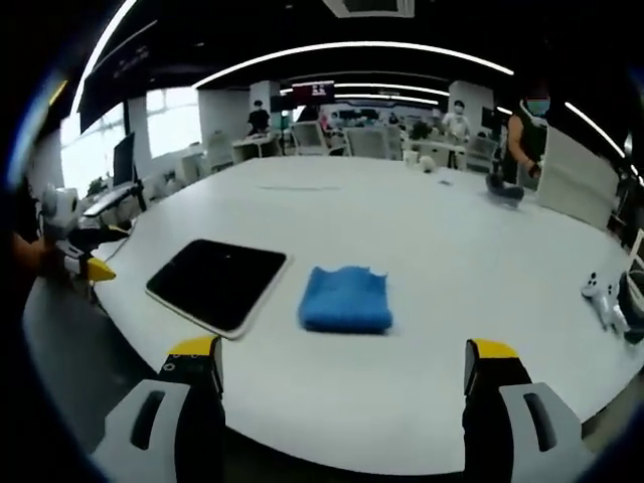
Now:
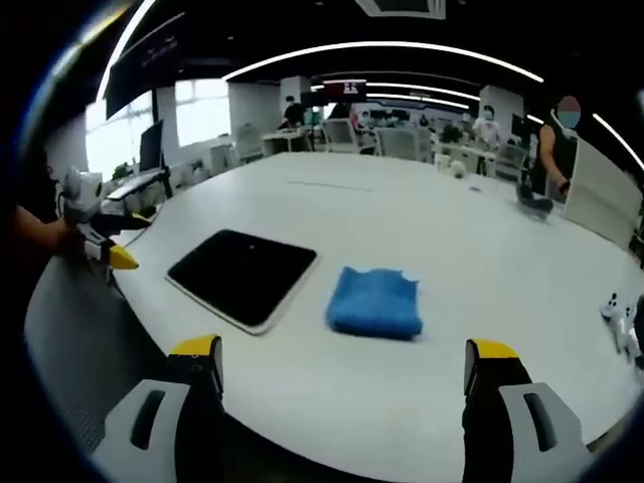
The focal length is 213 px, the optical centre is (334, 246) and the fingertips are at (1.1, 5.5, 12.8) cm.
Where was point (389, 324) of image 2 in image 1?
[361, 320]
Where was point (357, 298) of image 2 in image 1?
[328, 296]
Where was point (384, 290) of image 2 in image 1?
[354, 286]
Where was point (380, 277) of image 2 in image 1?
[349, 274]
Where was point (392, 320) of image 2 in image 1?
[363, 315]
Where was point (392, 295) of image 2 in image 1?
[362, 291]
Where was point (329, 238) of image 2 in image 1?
[300, 241]
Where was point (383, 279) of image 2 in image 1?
[352, 276]
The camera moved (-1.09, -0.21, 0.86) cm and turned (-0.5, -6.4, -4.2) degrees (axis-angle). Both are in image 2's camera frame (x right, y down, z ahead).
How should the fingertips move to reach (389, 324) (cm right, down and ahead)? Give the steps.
Same point in image 1: (361, 320)
Lens distortion: too large to triangulate
Depth by eye: about 19.7 cm
Right of the camera: about 5.5 cm
Down from the camera: about 7.8 cm
Offset = (right, down, depth) - fingertips = (5.5, 7.8, 19.7) - (1.1, 5.5, 12.8) = (4.4, 2.3, 6.9) cm
Between the fingers? no
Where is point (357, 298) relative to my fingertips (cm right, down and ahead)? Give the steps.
Same point in image 1: (328, 296)
Lens distortion: small
Corrected for the turn = (328, 296) rotated by (0.5, 6.4, 4.2) degrees = (348, 294)
Parallax in x = 348 - 357 = -9 px, too small to triangulate
Depth by eye: about 23.1 cm
Right of the camera: about 2.5 cm
Down from the camera: about 5.8 cm
Offset = (right, down, depth) - fingertips = (2.5, 5.8, 23.1) - (1.1, 5.5, 12.8) = (1.4, 0.3, 10.3) cm
Between the fingers? no
